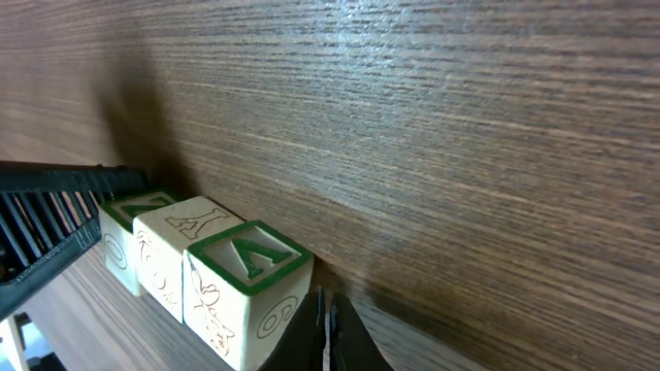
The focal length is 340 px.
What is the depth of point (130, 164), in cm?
17.5
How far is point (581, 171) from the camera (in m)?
0.063
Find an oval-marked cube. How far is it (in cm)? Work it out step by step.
Position in the image: (245, 266)
Endpoints: (205, 341), (272, 229)
Size in pixels = √((272 - 205)² + (341 - 229)²) = 131 px
Real size ≈ 4.0 cm
Distance from the camera = focal length · real size / size in pixels = 340 · 4.0 / 131 = 10.4 cm
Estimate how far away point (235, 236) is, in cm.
11.1
